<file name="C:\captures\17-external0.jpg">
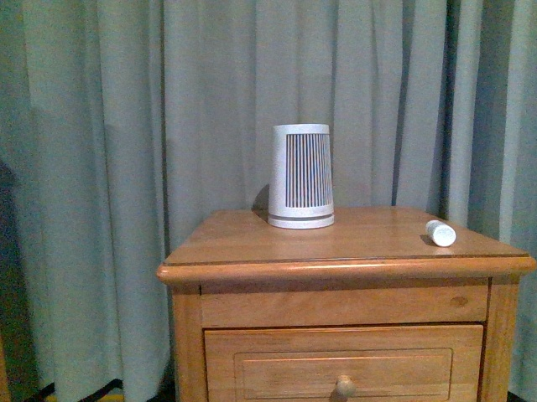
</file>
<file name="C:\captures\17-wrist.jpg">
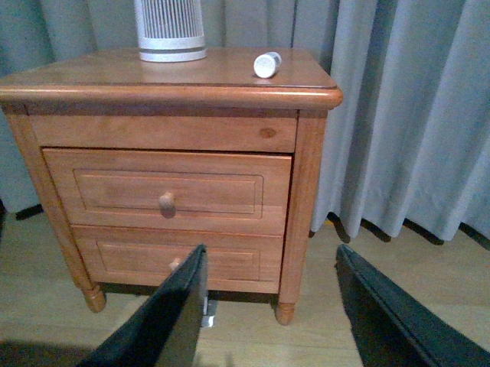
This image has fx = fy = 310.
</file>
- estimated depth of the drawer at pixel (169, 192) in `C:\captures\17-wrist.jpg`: 0.490 m
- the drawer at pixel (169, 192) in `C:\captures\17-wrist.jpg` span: 0.382 m
